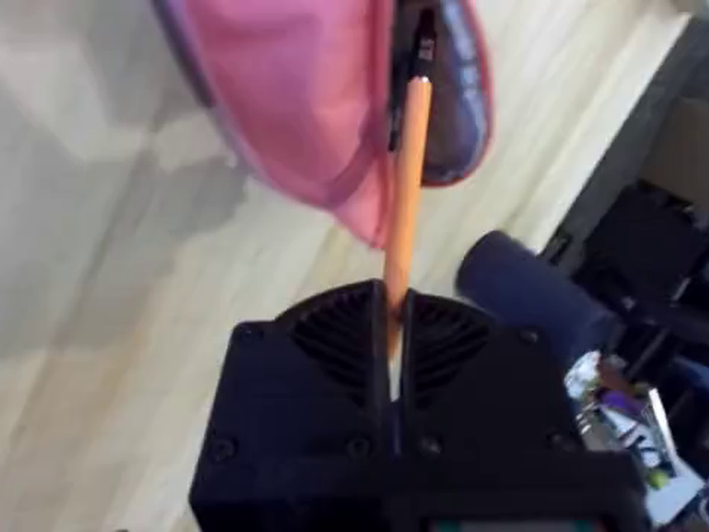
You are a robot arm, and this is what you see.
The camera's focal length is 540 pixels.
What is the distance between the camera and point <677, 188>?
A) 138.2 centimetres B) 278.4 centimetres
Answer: B) 278.4 centimetres
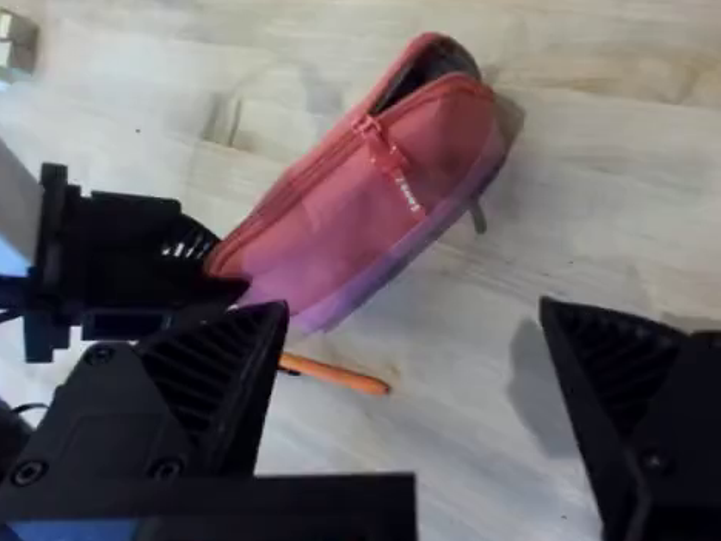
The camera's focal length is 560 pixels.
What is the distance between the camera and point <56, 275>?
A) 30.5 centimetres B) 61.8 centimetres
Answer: A) 30.5 centimetres
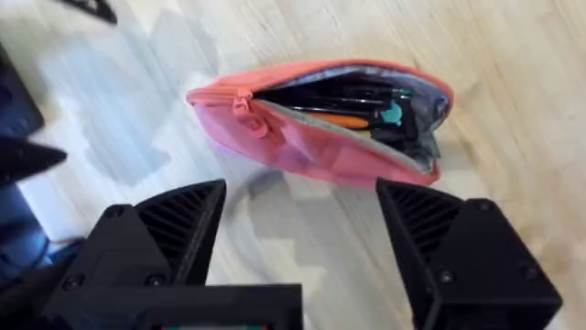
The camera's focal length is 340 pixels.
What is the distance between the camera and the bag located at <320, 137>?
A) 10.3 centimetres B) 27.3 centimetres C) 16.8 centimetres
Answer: B) 27.3 centimetres
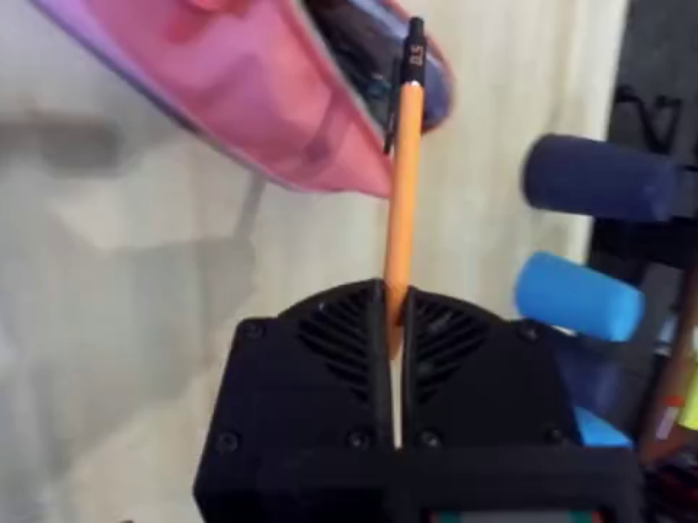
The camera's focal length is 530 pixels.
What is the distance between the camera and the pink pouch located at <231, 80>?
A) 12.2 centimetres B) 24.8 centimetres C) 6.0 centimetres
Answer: B) 24.8 centimetres
